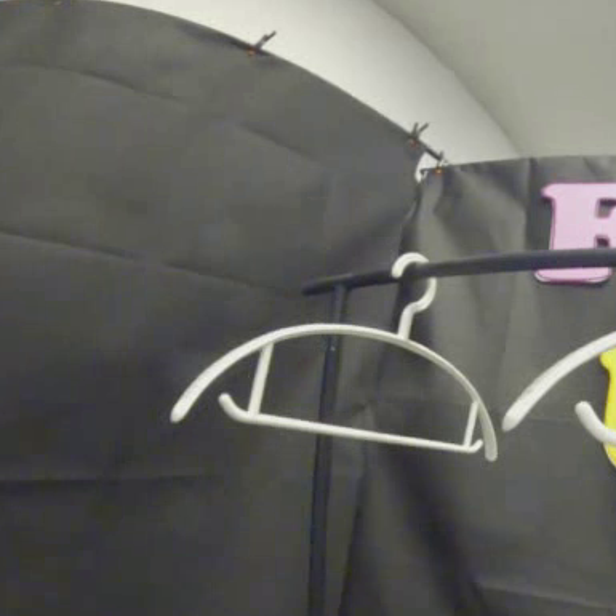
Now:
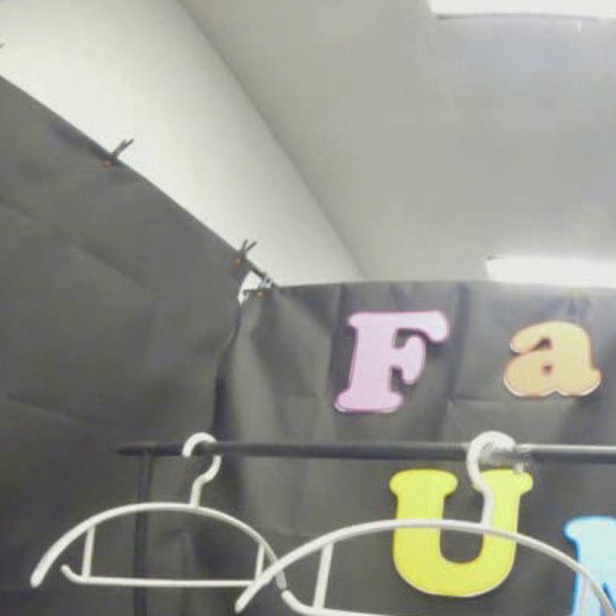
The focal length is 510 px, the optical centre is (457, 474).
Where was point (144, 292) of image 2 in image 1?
[316, 164]
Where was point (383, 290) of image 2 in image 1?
[576, 164]
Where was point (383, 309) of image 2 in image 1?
[580, 181]
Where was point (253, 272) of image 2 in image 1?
[428, 154]
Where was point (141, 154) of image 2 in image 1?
[287, 48]
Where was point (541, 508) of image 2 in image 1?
out of view
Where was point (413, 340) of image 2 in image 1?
out of view
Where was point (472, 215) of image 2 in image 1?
out of view
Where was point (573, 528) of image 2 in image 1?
out of view
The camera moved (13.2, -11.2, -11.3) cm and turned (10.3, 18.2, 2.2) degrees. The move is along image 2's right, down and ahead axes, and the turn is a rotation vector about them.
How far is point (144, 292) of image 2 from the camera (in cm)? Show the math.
Match in image 1: (316, 164)
Lens distortion: too large to triangulate
Depth by eye ≈ 106.5 cm
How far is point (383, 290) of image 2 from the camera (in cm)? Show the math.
Match in image 1: (576, 164)
Lens distortion: too large to triangulate
Depth by eye ≈ 143.0 cm
